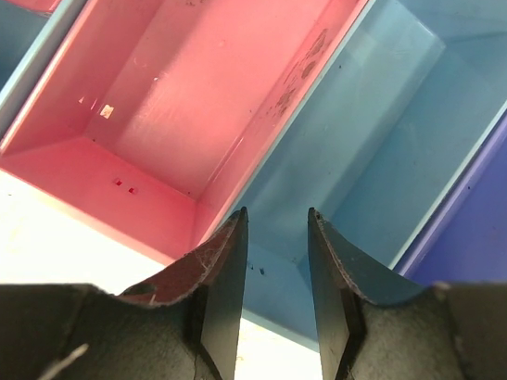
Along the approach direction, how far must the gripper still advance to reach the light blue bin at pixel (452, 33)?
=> about 10.3 cm
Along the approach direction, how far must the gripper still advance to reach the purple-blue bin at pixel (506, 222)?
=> about 2.7 cm
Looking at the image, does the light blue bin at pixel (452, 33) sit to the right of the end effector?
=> yes
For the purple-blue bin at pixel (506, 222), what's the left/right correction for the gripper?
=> right 13.1 cm
